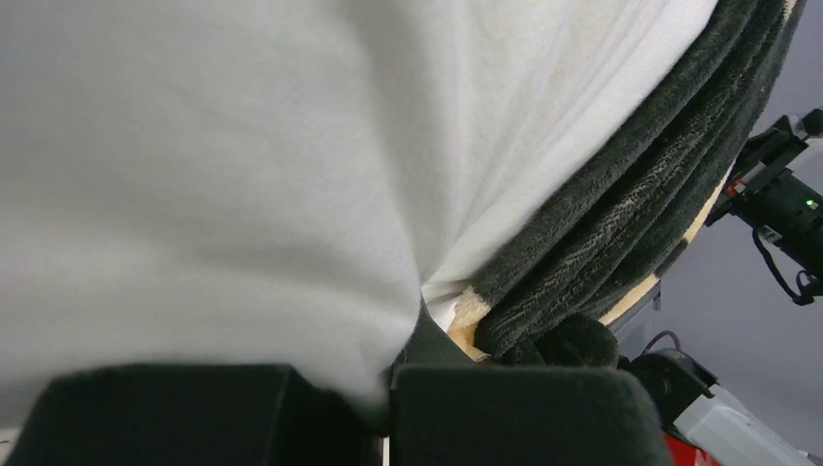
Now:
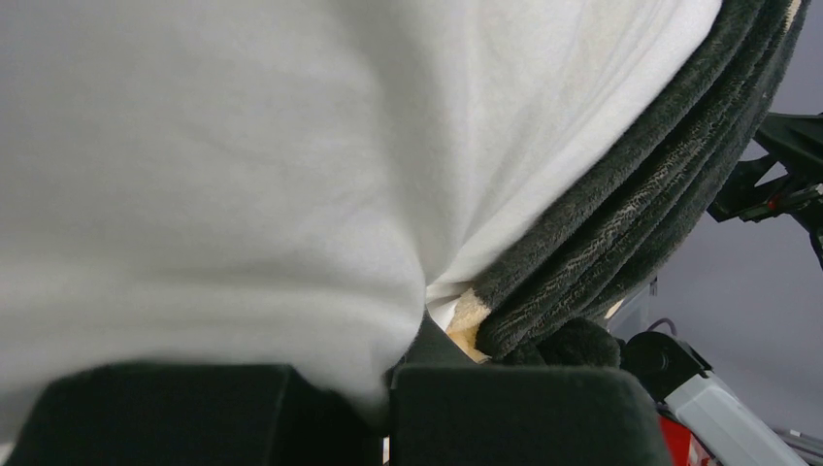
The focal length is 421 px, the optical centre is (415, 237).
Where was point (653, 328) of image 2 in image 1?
[655, 343]
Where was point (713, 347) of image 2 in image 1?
[714, 356]
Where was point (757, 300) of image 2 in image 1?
[758, 309]
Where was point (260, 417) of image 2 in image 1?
on the gripper
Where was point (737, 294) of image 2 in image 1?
[737, 303]
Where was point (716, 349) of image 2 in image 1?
[717, 359]
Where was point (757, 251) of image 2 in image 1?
[757, 260]
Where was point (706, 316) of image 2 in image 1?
[706, 324]
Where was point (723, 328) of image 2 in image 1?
[724, 337]
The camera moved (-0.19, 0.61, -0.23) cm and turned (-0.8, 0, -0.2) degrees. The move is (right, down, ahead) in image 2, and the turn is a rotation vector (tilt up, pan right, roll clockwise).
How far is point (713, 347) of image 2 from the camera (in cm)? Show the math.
Same point in image 1: (714, 356)
Lens distortion: small
Corrected for the turn = (714, 356) rotated by (0.8, 0, 0.2) degrees = (712, 351)
Disparity in y = 351 − 347 = 4 px, too small to triangulate
Depth by eye ≈ 71.8 cm
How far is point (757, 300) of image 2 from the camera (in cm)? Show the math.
Same point in image 1: (758, 309)
Lens distortion: small
Corrected for the turn = (758, 309) rotated by (0.8, 0, 0.2) degrees = (757, 304)
Disparity in y = 304 − 300 = 4 px, too small to triangulate
Depth by eye ≈ 65.0 cm
